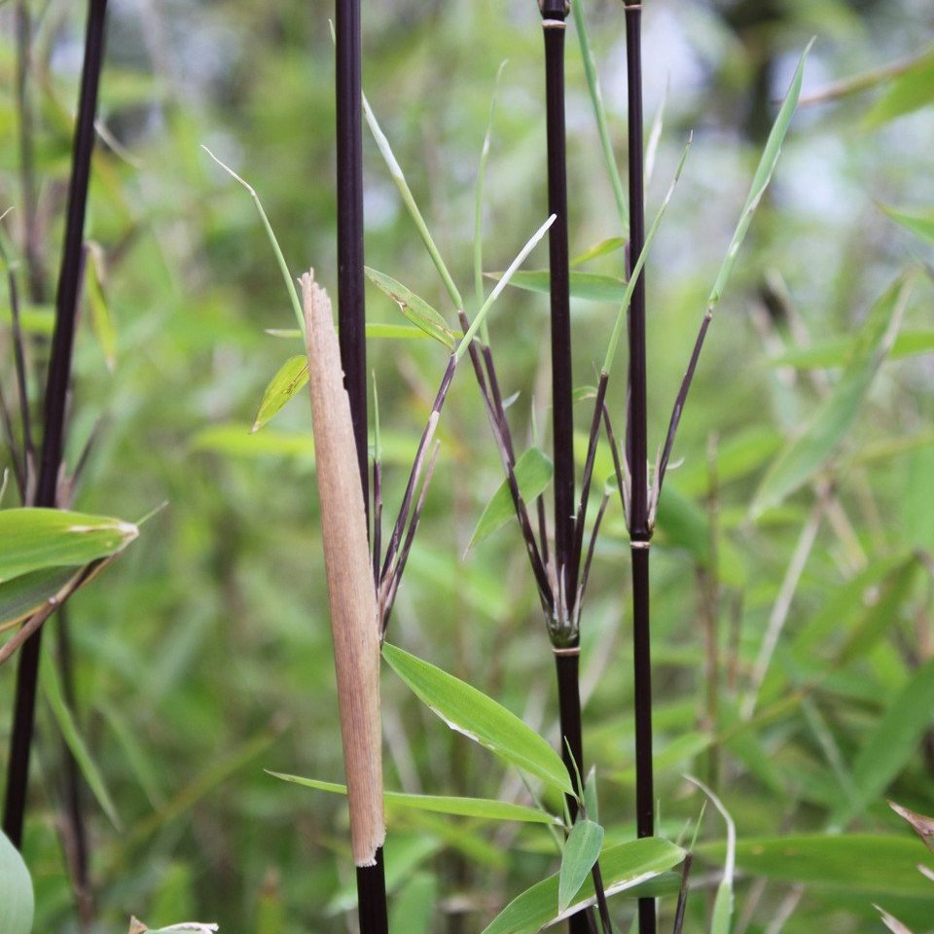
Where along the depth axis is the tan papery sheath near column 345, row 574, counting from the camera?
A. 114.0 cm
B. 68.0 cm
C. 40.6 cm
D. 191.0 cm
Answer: C. 40.6 cm
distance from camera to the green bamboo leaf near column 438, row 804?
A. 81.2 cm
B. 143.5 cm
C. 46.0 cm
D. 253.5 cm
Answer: C. 46.0 cm
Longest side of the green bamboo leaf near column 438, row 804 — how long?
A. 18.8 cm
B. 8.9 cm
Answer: B. 8.9 cm
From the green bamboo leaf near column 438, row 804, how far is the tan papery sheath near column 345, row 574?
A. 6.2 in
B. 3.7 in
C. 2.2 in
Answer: B. 3.7 in
